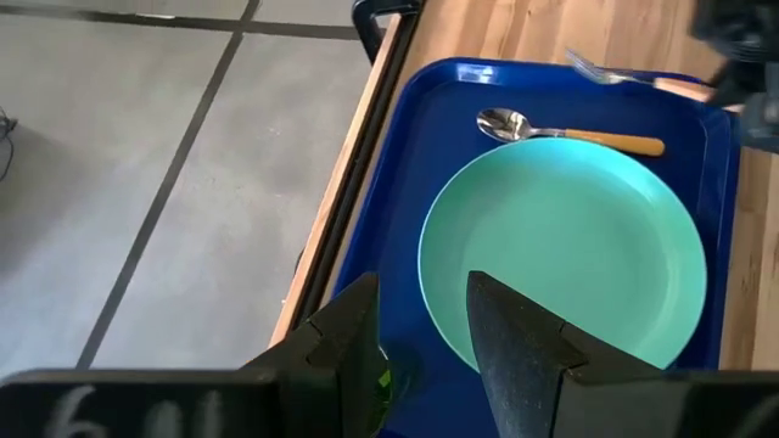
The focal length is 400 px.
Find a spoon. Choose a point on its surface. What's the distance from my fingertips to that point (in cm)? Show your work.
Where the fingertips would meet: pixel (428, 291), depth ≈ 11.0 cm
Spoon: pixel (502, 122), depth ≈ 45.9 cm
Ahead = object depth - fingertip depth = 45.9 - 11.0 = 34.9 cm
Right of the fingertips ≈ 11.8 cm
Down from the fingertips ≈ -13.6 cm
Total distance = √(ahead² + right² + down²) = √(34.9² + 11.8² + (-13.6)²) = 39.3 cm
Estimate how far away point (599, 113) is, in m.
0.448
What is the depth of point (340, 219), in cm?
48.1
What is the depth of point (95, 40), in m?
2.356
